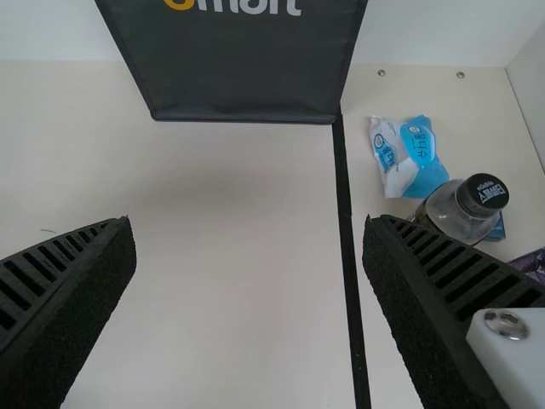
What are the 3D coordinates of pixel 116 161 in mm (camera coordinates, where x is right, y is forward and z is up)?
(-238, 505, 65)

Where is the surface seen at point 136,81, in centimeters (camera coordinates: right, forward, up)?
(-19.3, 47.1, 17.4)

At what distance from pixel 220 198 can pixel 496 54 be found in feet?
1.75

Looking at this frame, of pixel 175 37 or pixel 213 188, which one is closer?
pixel 175 37

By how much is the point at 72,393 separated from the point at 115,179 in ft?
0.91

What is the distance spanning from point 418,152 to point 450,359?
423mm

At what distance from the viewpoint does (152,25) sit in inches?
15.39

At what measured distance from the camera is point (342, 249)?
17.83 inches

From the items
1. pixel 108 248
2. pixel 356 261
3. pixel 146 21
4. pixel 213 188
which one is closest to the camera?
pixel 108 248

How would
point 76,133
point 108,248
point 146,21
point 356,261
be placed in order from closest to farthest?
point 108,248
point 146,21
point 356,261
point 76,133

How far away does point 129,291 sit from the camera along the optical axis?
0.42 meters

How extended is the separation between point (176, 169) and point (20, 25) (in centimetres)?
34.7

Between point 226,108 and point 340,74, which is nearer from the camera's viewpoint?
point 340,74

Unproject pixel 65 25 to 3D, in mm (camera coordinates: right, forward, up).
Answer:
(-333, 529, 285)

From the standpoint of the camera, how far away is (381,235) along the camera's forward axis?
0.323 ft

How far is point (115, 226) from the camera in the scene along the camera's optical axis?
0.10 metres

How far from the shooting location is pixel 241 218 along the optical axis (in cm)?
46.9

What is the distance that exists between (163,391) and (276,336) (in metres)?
0.14

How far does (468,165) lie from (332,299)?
302 mm

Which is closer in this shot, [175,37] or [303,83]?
[175,37]

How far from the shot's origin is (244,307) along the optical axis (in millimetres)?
419

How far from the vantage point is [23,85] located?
0.56 metres

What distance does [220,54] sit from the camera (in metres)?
0.43
